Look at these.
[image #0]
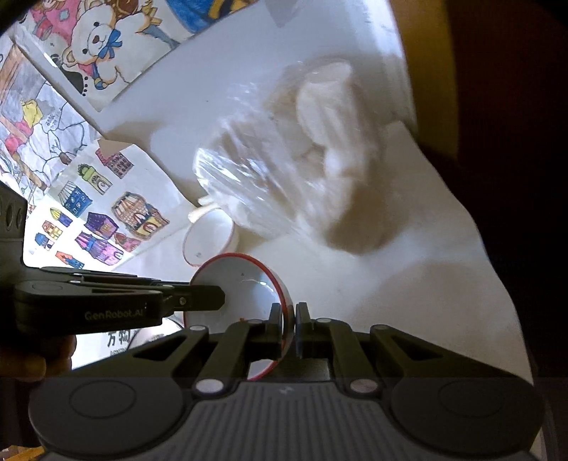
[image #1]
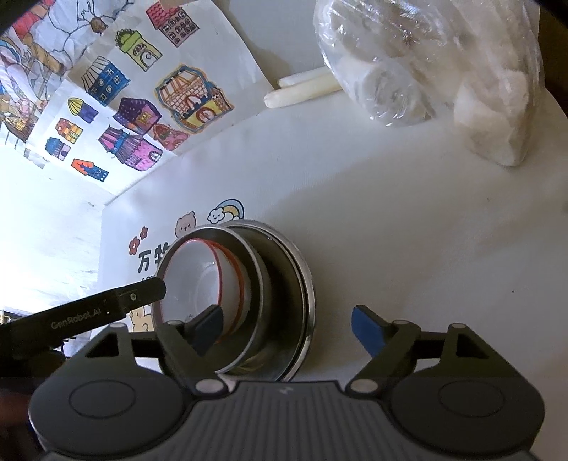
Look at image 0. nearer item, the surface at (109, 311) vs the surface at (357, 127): the surface at (109, 311)
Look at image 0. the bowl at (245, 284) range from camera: 0.17 meters
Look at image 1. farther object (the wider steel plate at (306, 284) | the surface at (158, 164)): the surface at (158, 164)
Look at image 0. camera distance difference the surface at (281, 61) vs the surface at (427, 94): 0.04 meters
